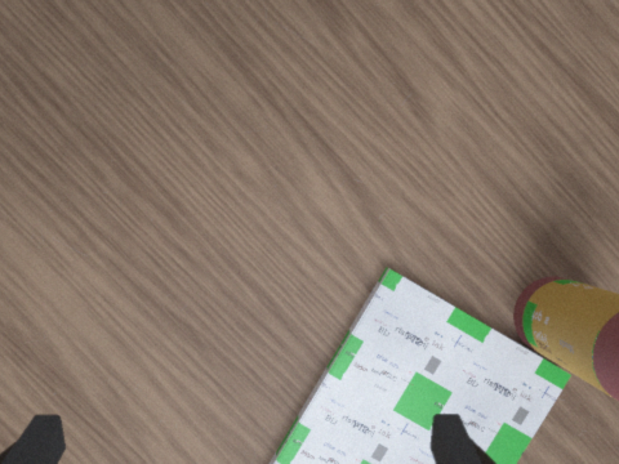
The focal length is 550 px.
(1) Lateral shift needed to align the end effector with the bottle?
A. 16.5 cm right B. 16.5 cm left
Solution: A. 16.5 cm right
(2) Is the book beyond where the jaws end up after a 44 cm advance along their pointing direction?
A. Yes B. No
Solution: B. No
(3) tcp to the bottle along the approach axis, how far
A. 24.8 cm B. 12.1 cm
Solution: B. 12.1 cm
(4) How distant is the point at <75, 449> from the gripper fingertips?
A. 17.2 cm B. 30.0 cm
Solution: B. 30.0 cm
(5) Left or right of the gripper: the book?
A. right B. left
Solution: A. right
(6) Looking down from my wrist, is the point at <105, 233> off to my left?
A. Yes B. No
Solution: A. Yes
